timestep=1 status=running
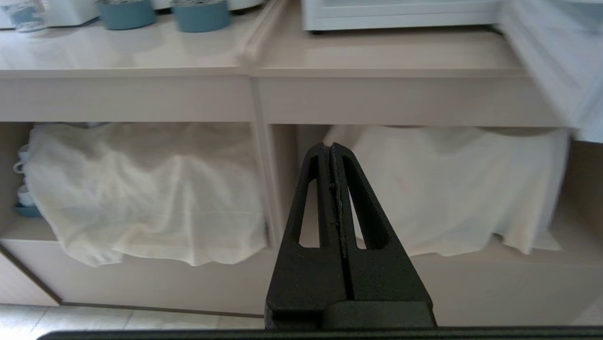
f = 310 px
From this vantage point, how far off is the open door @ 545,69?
13.5 inches.
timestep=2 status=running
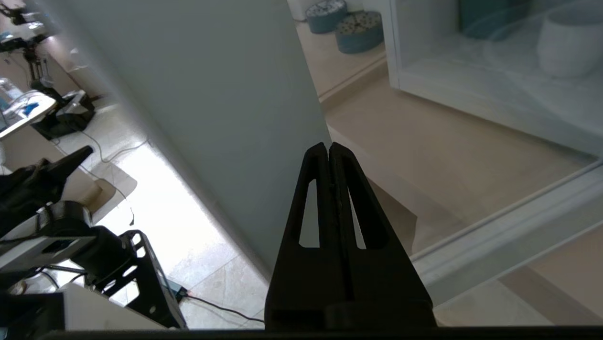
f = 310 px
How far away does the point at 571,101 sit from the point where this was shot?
15.0 inches.
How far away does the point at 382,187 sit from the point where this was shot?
20.4 inches.
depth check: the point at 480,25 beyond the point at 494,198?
Yes.
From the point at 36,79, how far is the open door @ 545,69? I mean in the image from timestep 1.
29.7 inches.
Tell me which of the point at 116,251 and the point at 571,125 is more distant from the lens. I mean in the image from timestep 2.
The point at 116,251.
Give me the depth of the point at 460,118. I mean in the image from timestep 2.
19.7 inches.
